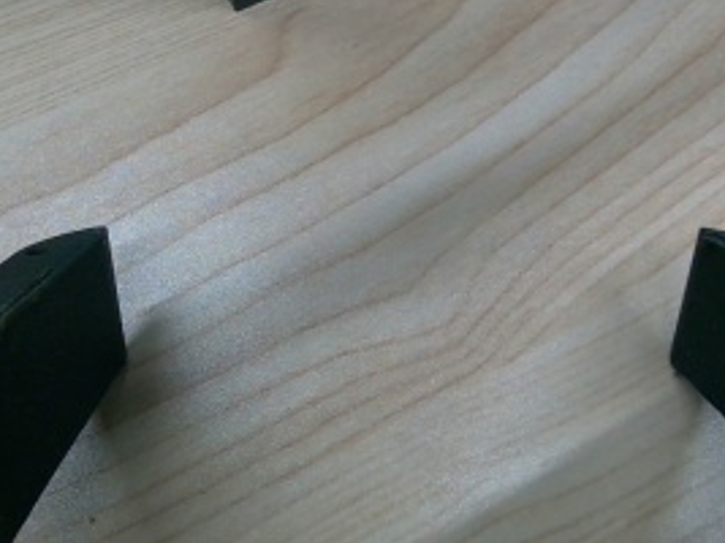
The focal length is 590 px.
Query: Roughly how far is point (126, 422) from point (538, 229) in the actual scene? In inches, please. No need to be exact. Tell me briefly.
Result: Best guess: 4 inches.
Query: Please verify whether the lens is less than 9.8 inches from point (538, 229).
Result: yes
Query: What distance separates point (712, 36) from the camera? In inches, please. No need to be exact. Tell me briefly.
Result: That's 6 inches.
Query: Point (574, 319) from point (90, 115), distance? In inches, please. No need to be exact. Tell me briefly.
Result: Approximately 5 inches.
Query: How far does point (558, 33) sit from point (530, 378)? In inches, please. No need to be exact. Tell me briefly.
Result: My estimate is 3 inches.
